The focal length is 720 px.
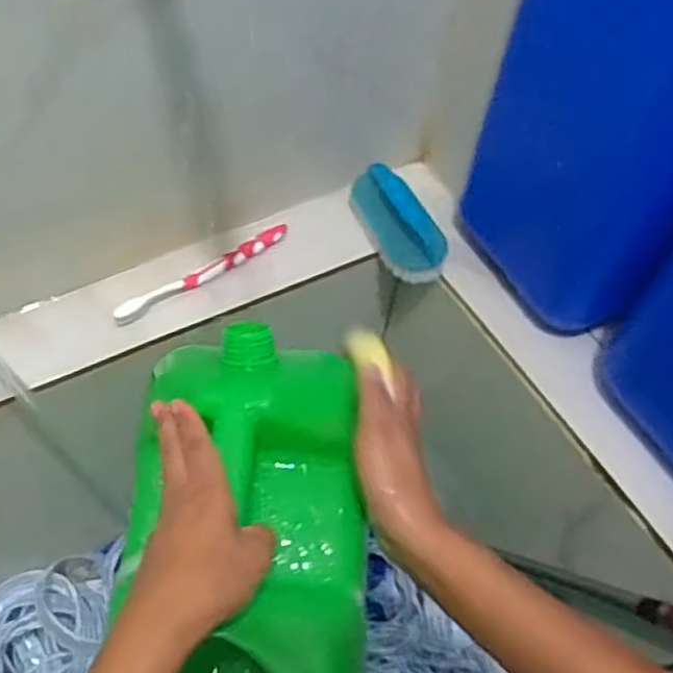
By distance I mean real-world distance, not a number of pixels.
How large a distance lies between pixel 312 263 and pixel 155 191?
156 millimetres

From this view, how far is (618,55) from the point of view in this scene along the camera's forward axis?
494 millimetres

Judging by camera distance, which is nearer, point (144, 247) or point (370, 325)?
point (144, 247)

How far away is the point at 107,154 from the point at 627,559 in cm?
50.3

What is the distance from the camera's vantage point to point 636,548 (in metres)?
0.568

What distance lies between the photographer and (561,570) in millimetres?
626

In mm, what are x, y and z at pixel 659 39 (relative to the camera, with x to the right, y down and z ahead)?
(180, -169, 466)

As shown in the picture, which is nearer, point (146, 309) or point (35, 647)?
point (146, 309)

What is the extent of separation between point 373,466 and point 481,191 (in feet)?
0.949

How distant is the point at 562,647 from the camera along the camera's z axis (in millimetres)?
395

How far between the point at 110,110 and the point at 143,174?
2.54 inches

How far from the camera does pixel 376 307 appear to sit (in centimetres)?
77.6

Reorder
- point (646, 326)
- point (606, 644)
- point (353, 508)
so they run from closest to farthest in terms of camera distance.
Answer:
1. point (606, 644)
2. point (353, 508)
3. point (646, 326)

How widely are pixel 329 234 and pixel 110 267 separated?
20.4 cm

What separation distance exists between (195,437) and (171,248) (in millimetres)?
270

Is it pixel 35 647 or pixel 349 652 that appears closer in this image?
pixel 349 652

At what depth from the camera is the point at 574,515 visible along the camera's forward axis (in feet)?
2.023

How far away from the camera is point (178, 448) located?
1.389 ft

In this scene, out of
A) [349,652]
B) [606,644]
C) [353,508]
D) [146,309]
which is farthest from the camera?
[146,309]

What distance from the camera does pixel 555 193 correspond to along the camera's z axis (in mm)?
576

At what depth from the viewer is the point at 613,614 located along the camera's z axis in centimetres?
59.6

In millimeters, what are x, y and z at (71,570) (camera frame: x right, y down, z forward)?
(-325, 286, 816)

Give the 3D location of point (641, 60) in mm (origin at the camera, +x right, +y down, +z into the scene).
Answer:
(176, -162, 482)
